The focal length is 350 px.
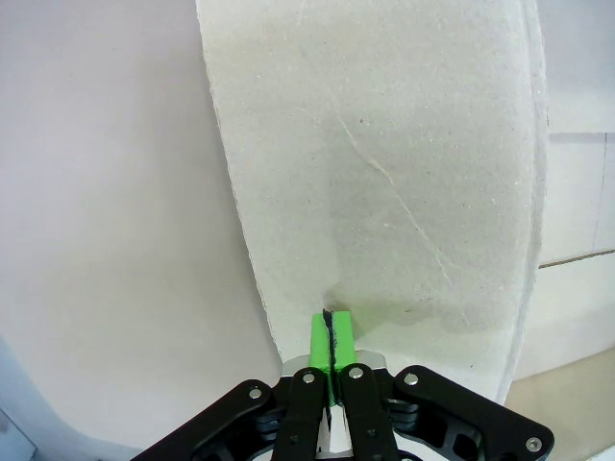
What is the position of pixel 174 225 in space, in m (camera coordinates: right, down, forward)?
(-0.085, -0.006, 0.214)

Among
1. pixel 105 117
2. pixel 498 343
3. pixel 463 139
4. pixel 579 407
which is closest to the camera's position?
pixel 463 139

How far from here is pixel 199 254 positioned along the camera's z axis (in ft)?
0.73

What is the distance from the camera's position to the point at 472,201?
11.8cm

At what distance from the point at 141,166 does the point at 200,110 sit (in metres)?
0.05

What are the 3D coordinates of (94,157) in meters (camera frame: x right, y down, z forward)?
(-0.139, -0.051, 0.197)

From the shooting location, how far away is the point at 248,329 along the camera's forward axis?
0.25m

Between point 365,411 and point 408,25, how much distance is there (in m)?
0.12

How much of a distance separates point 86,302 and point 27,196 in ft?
0.33

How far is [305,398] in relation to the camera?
0.300ft

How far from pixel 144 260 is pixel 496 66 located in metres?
0.23

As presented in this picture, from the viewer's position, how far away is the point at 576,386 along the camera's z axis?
226 millimetres

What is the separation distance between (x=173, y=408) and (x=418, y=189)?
0.31 m

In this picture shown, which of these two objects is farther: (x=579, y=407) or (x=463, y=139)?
(x=579, y=407)

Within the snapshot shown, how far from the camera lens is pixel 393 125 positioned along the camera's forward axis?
0.11 meters

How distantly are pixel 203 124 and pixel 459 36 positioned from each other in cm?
14.3

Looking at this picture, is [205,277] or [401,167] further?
[205,277]

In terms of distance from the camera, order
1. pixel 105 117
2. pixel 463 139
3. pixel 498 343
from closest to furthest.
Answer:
pixel 463 139, pixel 498 343, pixel 105 117

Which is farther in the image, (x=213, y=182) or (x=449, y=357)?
(x=213, y=182)

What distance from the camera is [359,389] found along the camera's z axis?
9.2 centimetres

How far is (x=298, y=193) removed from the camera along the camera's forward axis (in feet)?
0.44

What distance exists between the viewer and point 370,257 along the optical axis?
0.453 ft

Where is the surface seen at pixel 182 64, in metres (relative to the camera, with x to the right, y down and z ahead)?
(-0.070, -0.096, 0.172)
